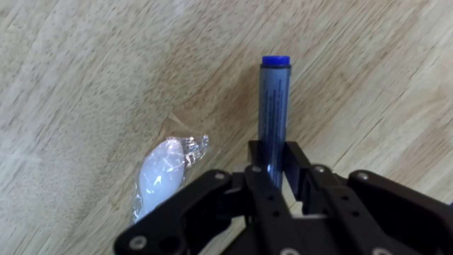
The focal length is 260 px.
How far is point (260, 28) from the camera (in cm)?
18.2
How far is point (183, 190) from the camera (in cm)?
11.0
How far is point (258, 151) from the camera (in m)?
0.151
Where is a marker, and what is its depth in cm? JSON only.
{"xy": [276, 64], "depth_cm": 14.7}
